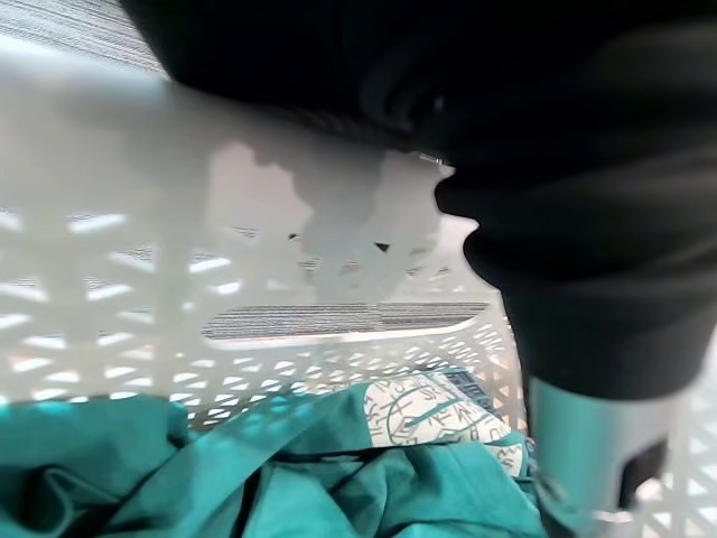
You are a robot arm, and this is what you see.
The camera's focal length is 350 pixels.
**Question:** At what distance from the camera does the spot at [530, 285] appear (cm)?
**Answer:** 7.1

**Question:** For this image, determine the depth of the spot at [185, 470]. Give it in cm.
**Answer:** 13.0

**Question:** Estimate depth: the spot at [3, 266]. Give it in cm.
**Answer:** 8.6

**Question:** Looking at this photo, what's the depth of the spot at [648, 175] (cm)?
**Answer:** 5.4

